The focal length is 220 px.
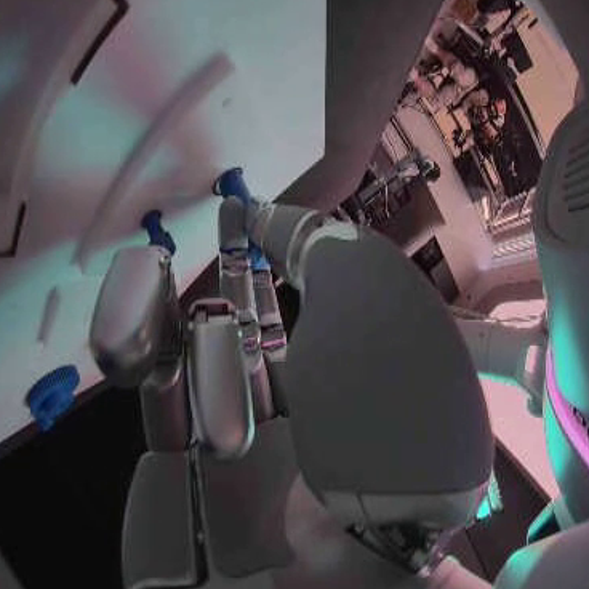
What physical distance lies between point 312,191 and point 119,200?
251 millimetres

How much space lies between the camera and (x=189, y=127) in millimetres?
73

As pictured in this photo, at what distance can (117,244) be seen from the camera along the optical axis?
0.294ft

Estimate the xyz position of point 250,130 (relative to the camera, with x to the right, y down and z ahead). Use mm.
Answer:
(-25, -71, 103)

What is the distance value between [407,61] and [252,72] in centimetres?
15.5

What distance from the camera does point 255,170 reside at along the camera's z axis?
0.457 feet

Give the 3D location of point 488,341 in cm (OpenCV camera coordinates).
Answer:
(37.1, 7.6, 30.7)

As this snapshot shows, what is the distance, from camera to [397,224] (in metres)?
1.331

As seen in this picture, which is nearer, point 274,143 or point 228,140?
point 228,140

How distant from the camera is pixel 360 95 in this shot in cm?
14.4

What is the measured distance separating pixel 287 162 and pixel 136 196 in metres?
0.117

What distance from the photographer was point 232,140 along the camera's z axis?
99mm

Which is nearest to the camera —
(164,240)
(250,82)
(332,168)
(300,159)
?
(250,82)

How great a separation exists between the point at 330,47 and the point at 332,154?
14.0cm

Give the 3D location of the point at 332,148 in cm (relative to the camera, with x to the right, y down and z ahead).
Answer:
(3.8, -12.3, 20.4)

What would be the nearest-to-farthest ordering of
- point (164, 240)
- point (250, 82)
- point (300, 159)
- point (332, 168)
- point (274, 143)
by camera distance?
point (250, 82)
point (164, 240)
point (274, 143)
point (300, 159)
point (332, 168)

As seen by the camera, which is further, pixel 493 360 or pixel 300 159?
pixel 493 360

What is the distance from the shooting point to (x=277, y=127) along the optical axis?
0.380 ft

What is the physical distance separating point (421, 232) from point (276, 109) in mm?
1496

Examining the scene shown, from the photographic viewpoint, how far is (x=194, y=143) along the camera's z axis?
0.082m

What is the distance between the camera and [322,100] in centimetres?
11.8

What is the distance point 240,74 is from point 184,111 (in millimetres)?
26

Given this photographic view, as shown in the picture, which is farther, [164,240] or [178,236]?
[178,236]
